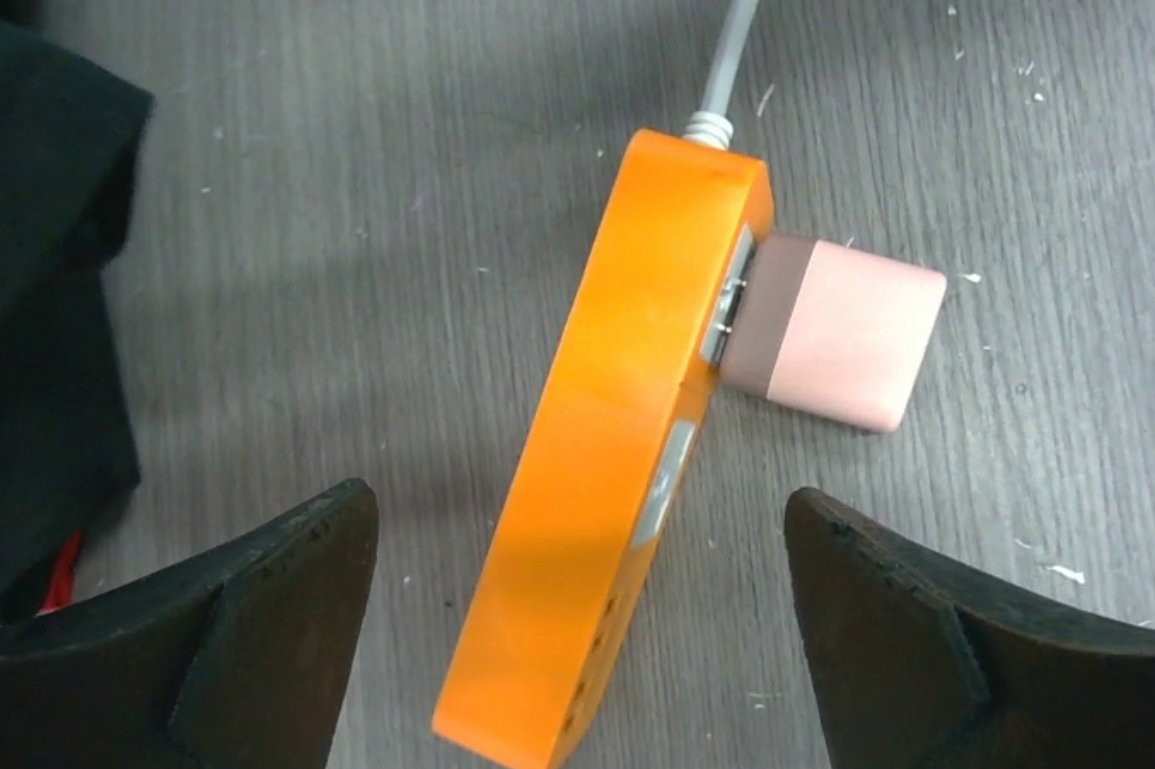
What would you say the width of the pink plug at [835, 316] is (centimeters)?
4.4

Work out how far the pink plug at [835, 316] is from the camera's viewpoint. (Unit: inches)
6.9

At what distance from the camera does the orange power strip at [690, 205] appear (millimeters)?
166

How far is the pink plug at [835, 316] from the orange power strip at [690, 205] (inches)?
1.7

